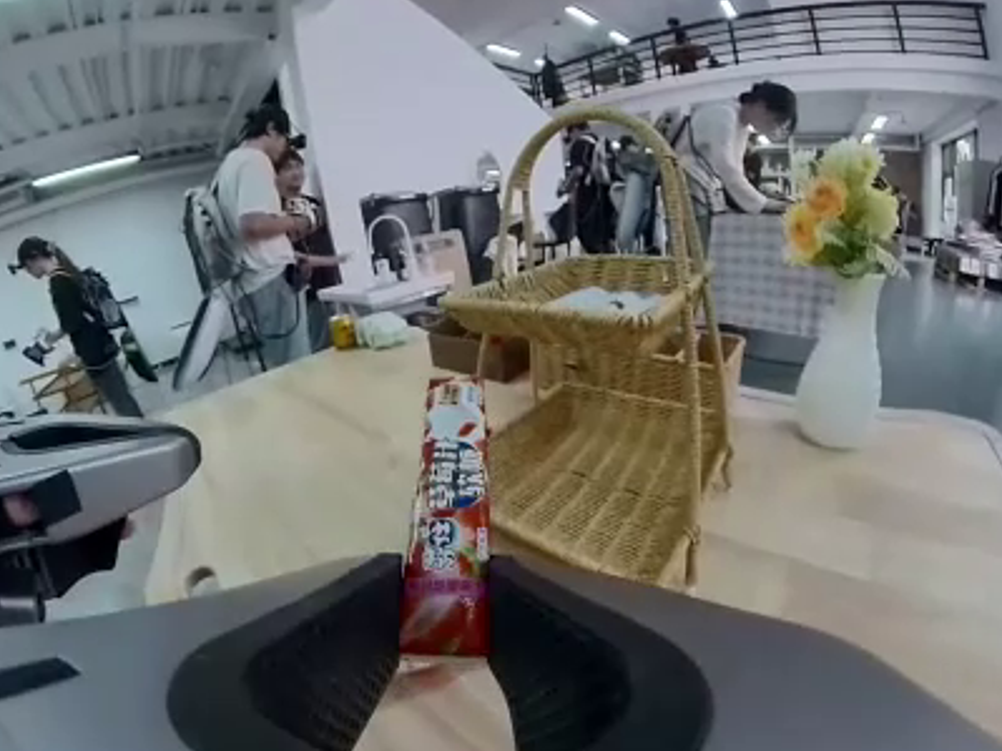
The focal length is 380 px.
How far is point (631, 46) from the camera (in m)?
4.331
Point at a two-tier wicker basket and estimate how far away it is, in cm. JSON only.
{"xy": [601, 475], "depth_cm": 36.0}
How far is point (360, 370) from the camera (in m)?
0.843
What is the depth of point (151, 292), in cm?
390.2
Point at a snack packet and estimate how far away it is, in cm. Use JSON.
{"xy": [445, 566], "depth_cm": 11.0}
